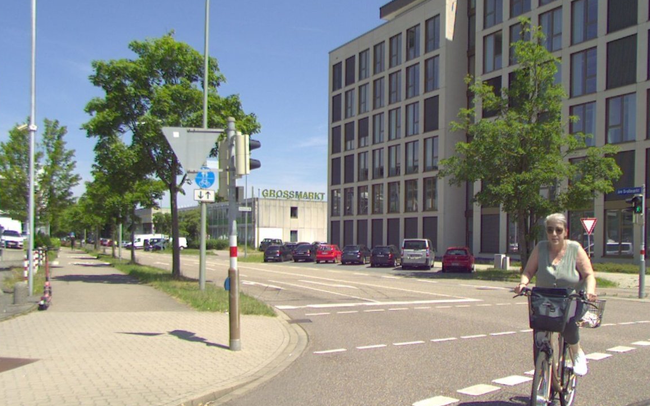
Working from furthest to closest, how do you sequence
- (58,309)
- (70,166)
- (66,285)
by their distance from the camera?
(70,166)
(66,285)
(58,309)

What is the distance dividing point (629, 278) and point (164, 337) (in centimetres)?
2435

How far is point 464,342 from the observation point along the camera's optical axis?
28.4 feet

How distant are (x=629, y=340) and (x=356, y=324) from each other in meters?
4.60

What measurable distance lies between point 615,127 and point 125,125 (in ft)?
106

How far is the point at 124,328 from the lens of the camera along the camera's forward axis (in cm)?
932

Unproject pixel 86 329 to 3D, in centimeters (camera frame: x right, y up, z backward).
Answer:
(-385, -197, -904)

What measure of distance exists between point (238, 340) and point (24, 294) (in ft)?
20.3

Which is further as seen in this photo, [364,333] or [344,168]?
[344,168]

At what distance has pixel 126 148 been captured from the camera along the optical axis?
17915mm

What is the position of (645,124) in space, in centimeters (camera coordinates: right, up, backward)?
(1965, 458, -3477)

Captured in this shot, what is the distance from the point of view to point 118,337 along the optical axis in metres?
8.57

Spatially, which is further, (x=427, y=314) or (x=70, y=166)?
(x=70, y=166)

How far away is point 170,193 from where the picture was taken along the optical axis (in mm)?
19250

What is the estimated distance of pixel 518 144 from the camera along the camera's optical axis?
28419mm

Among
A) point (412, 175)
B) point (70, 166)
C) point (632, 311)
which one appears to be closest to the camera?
point (632, 311)

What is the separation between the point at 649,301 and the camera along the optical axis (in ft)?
52.6

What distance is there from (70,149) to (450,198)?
3291 cm

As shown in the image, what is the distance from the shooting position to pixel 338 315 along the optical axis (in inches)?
476

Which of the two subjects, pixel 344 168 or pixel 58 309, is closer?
pixel 58 309

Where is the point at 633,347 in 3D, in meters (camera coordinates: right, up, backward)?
(4.57, -2.05, -8.16)

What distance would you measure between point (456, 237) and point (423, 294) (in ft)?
111

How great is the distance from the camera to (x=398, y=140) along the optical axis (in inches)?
2189
